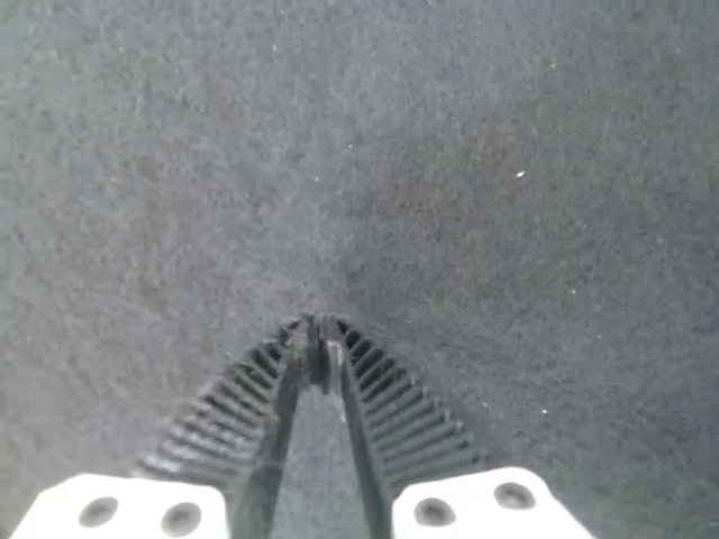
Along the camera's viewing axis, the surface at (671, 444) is 5.2 in out.
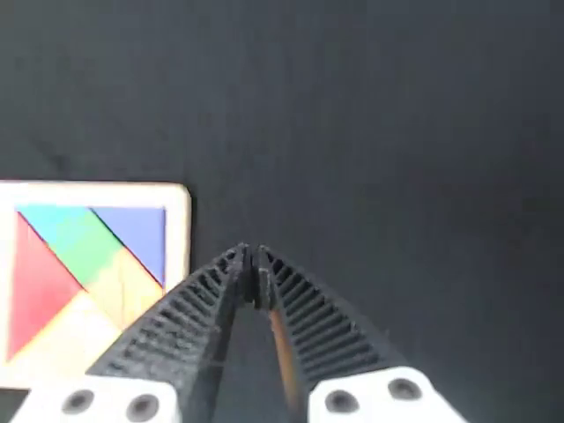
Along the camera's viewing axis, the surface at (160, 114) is 10.2 in out.
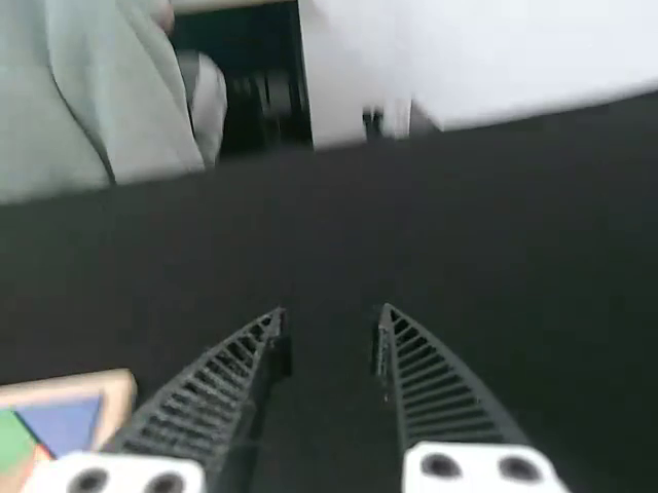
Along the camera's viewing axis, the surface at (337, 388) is 8.9 in out.
